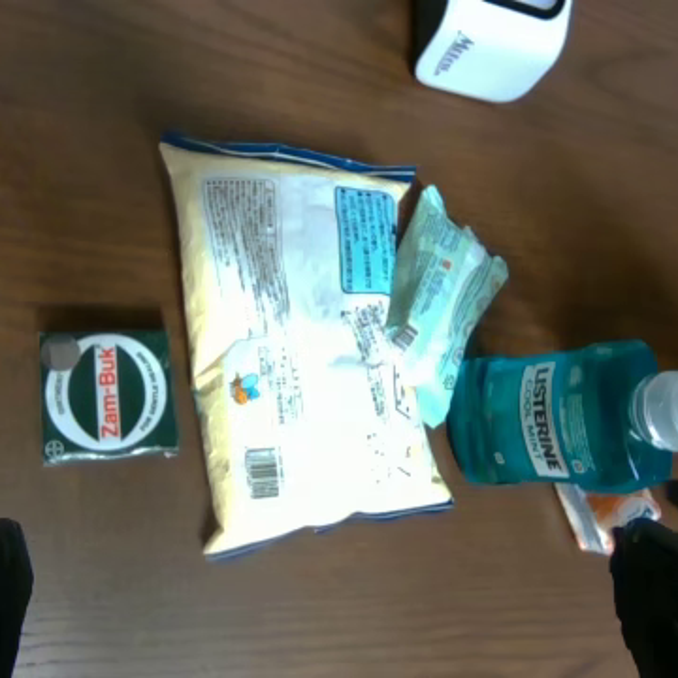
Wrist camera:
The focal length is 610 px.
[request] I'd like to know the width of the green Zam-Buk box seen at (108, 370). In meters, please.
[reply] Looks like 0.057 meters.
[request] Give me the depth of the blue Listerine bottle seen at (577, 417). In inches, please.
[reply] Roughly 11.4 inches.
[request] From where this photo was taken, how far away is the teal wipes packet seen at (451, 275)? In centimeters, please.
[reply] Roughly 36.1 centimeters from the viewpoint.
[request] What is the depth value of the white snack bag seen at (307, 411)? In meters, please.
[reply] That's 0.307 meters.
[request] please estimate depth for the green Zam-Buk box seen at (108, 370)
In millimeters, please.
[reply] Depth: 293 millimeters.
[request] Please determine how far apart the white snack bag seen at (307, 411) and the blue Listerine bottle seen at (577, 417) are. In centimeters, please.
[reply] Close to 12.9 centimeters.
